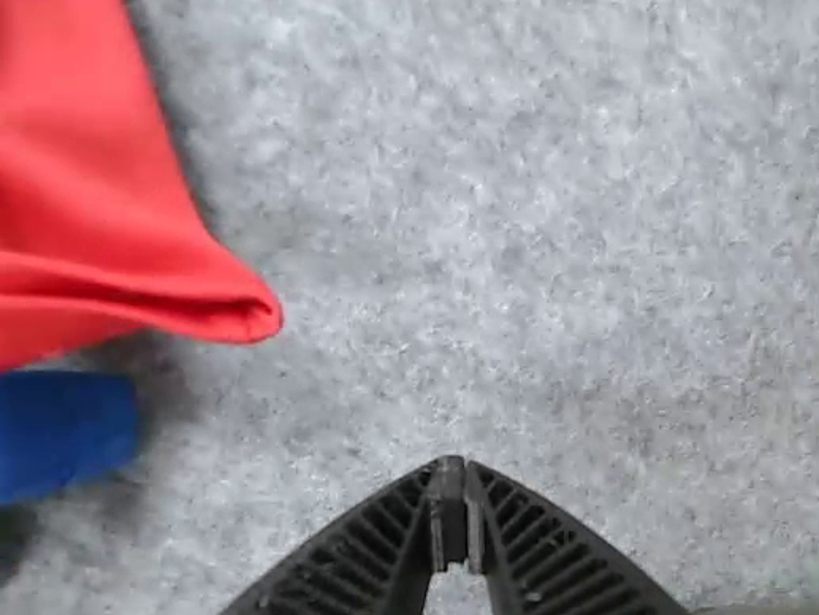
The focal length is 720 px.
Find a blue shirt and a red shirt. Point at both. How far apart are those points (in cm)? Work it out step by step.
Blue shirt: at (56, 435), depth ≈ 12.3 cm
Red shirt: at (95, 211), depth ≈ 13.9 cm
Gap in the image plane ≈ 4.1 cm
Depth gap = 13.9 − 12.3 = 1.6 cm
Distance = √(gap in the image plane² + depth gap²) = √(4.1² + 1.6²) = 4.4 cm
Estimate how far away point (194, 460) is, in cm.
15.0
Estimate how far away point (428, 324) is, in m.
0.155
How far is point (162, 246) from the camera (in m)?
0.133
